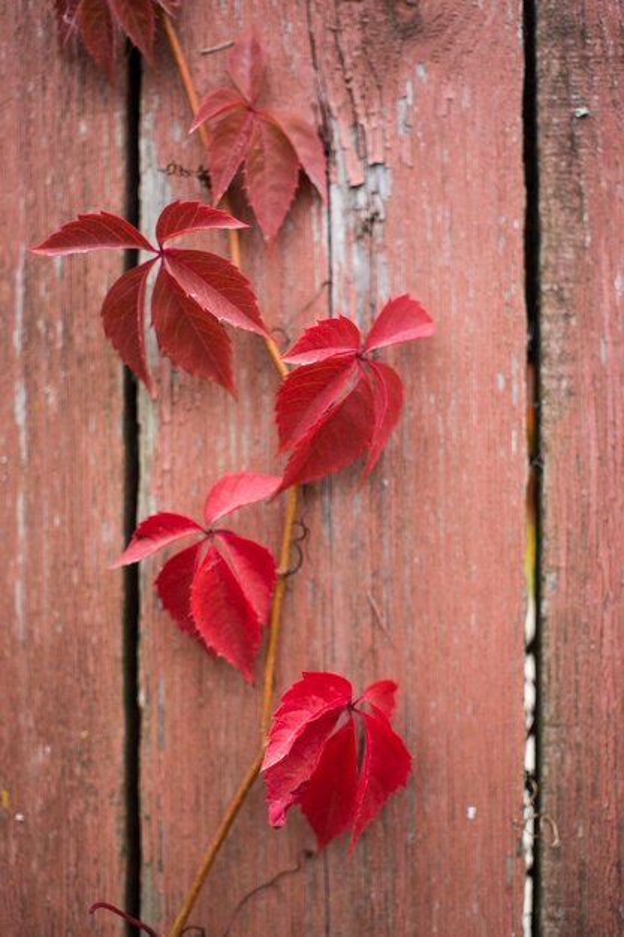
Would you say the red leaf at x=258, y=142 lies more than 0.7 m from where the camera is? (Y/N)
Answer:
N.
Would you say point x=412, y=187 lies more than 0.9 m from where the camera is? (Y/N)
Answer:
N.
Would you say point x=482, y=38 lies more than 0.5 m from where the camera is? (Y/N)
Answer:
N.
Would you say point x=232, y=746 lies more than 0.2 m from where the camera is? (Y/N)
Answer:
Y.
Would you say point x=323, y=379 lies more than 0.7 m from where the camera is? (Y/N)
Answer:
N.
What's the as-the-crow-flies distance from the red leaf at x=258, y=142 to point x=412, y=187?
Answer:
6.0 cm.
